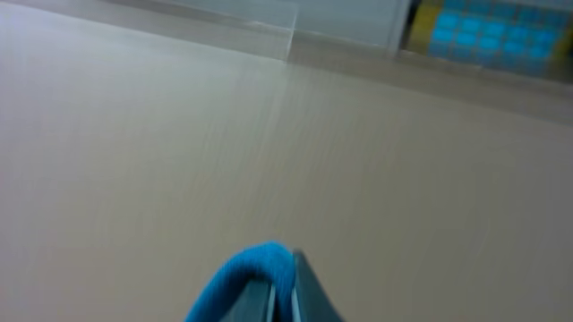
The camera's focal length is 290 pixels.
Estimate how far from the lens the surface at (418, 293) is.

272 mm.

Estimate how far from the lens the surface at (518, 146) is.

265 mm.

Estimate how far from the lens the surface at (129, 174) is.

317 mm.

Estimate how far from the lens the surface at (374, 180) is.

281 mm.

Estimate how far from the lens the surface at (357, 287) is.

279 mm.

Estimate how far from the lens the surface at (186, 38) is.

320 mm.

